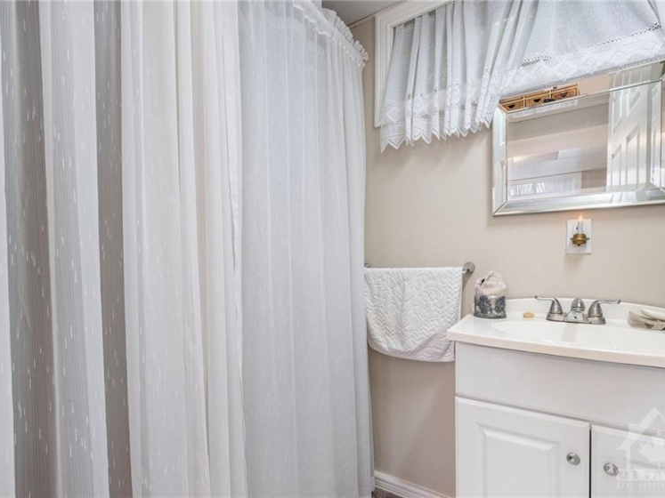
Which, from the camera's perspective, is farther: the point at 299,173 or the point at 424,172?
the point at 424,172

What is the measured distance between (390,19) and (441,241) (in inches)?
41.1

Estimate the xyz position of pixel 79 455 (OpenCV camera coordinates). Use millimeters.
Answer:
(-431, 353, 586)

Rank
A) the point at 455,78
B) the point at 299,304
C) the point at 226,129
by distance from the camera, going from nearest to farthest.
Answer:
1. the point at 226,129
2. the point at 299,304
3. the point at 455,78

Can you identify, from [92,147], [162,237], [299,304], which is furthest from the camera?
[299,304]

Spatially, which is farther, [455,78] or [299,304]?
[455,78]

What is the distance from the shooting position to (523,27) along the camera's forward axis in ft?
4.12

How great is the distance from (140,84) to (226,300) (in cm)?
51

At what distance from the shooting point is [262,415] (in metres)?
1.00

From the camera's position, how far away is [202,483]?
0.77 m

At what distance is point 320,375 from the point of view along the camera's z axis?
1.22 meters

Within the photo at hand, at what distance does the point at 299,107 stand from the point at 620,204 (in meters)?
1.14

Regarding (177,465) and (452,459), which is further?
(452,459)

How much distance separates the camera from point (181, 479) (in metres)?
0.72

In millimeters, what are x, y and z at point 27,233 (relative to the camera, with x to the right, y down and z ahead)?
(-521, -27, 587)

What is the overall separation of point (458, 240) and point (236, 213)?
95cm

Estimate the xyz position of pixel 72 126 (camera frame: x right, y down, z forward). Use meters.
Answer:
(-0.45, -0.21, 0.59)

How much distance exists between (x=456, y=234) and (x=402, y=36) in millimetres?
935

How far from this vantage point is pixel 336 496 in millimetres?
1301

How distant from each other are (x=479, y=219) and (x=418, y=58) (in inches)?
29.8

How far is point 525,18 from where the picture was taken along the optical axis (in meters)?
1.26

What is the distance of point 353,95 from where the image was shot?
153 centimetres

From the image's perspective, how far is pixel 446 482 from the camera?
146 centimetres
